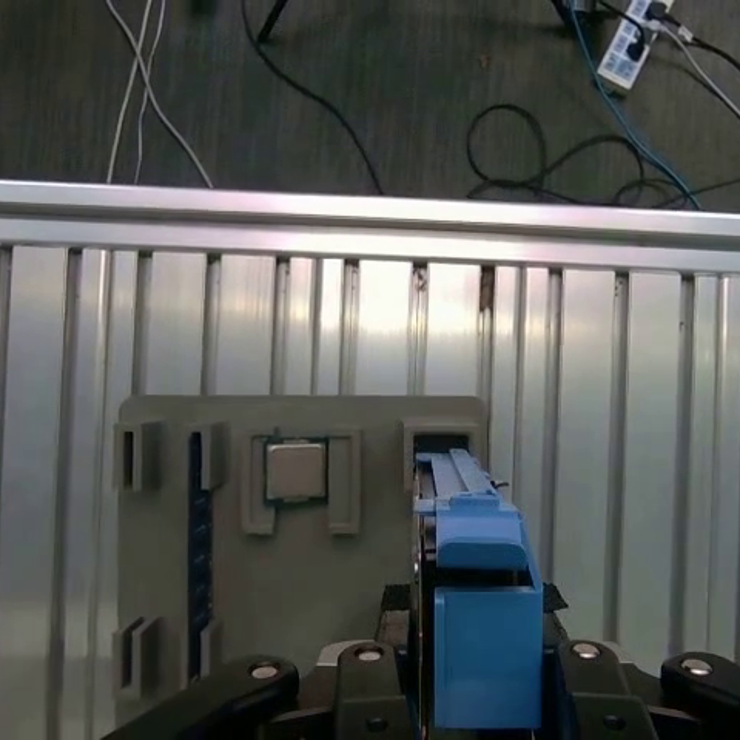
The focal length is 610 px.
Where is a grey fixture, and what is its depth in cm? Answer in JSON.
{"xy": [370, 586], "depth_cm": 34.3}
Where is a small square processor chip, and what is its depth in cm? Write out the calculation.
Location: (295, 467)
Edges: (265, 470), (326, 470)
Size in the image = 326 - 265 = 61 px
Physical size: about 3.2 cm
Depth = focal length * physical size / size in the image = 610 * 3.2 / 61 = 32.0 cm
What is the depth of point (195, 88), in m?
1.196
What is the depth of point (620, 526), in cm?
36.1
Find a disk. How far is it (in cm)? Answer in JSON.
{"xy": [480, 609], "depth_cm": 11.9}
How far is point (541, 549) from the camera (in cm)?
35.9
